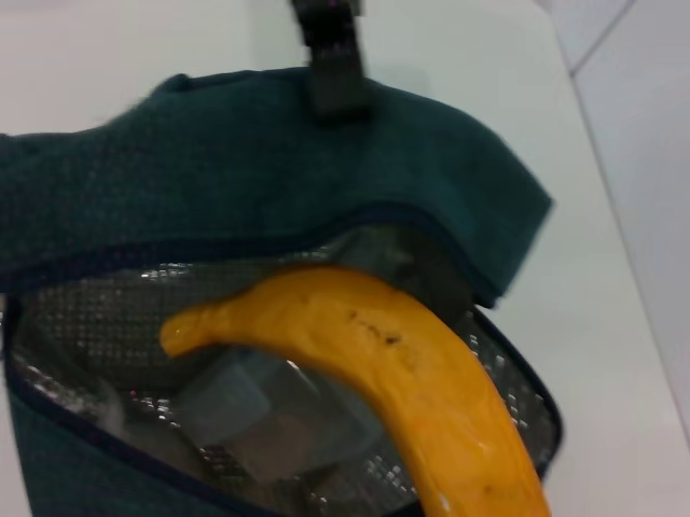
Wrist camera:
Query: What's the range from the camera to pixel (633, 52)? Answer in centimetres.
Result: Roughly 48.3 centimetres.
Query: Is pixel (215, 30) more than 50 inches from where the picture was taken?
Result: No.
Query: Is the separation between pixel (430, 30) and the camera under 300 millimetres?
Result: No.
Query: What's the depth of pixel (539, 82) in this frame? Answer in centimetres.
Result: Roughly 60.4 centimetres.
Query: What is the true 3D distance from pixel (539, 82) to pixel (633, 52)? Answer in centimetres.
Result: Roughly 12.5 centimetres.
